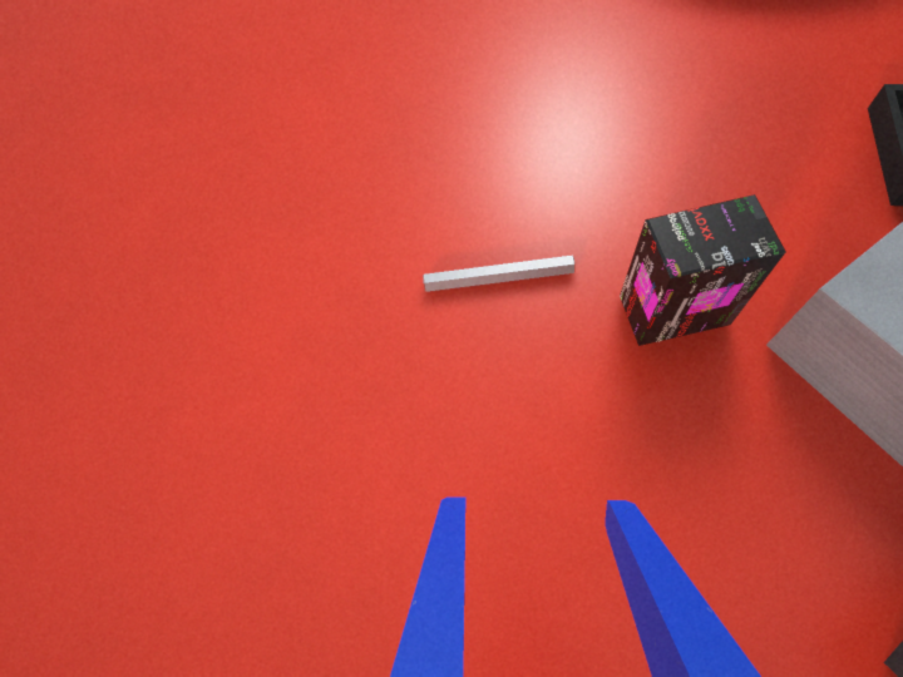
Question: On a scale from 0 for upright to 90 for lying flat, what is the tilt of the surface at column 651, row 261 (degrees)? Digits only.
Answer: 0

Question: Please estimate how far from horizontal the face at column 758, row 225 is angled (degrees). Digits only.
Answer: 0

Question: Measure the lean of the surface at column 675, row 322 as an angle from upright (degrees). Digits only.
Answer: 0

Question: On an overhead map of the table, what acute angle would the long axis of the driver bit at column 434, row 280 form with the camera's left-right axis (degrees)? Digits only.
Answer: 5

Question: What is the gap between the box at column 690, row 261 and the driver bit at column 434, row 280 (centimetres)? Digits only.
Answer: 2.2

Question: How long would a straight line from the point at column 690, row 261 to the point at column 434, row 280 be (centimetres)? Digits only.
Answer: 11.0

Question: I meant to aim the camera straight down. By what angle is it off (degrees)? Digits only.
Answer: 25

